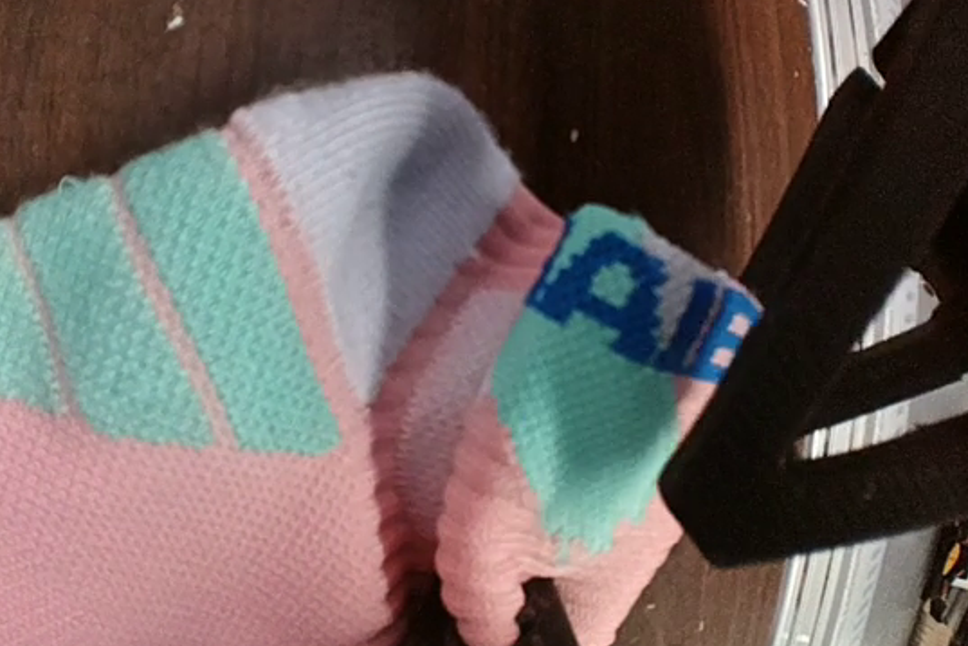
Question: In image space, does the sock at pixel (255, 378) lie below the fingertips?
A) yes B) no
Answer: B)

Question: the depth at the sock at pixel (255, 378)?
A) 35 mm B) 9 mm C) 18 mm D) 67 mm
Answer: D)

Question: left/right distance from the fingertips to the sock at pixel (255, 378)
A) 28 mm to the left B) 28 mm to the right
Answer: A)

